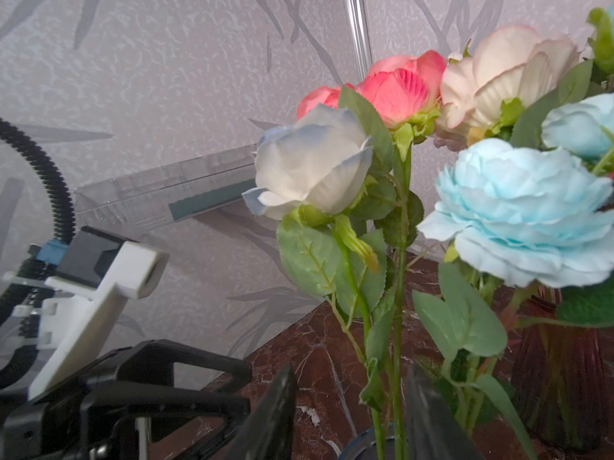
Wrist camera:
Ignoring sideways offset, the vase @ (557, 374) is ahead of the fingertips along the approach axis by 0.142 metres.
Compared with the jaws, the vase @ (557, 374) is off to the right.
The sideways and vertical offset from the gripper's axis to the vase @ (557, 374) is 0.250 metres to the right and 0.203 metres down.
